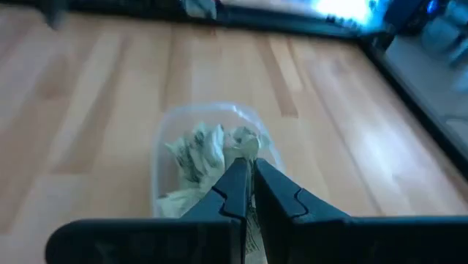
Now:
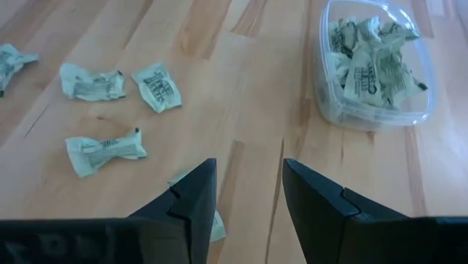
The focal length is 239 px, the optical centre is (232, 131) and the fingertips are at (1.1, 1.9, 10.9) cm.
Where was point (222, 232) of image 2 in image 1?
out of view
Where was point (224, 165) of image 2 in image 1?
out of view
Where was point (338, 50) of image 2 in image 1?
[188, 175]
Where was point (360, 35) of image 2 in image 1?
[205, 162]
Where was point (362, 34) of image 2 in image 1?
[207, 160]
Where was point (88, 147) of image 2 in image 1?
out of view
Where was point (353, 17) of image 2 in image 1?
[201, 124]
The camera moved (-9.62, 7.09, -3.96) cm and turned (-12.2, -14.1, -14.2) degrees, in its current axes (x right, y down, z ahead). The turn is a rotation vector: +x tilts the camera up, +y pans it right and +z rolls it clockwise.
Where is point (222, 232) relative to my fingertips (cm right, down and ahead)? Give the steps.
Match in image 1: out of view, so can't triangulate
Depth by eye ≈ 17.4 cm
Right of the camera = (x - centre x) * depth / focal length = (222 - 232) * 17.4 / 239 = -0.7 cm
Down from the camera = (y - centre y) * depth / focal length = (232 - 131) * 17.4 / 239 = 7.4 cm
From the fingertips = (right, down, depth) - fingertips = (-0.7, 7.4, 17.4) - (1.1, 1.9, 10.9) = (-1.8, 5.5, 6.5) cm
Would the fingertips close on that exact spot? no
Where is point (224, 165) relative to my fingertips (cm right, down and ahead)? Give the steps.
Match in image 1: out of view, so can't triangulate
Depth by eye ≈ 19.9 cm
Right of the camera = (x - centre x) * depth / focal length = (224 - 232) * 19.9 / 239 = -0.7 cm
Down from the camera = (y - centre y) * depth / focal length = (165 - 131) * 19.9 / 239 = 2.8 cm
From the fingertips = (right, down, depth) - fingertips = (-0.7, 2.8, 19.9) - (1.1, 1.9, 10.9) = (-1.8, 0.9, 9.0) cm
Would the fingertips close on that exact spot? no
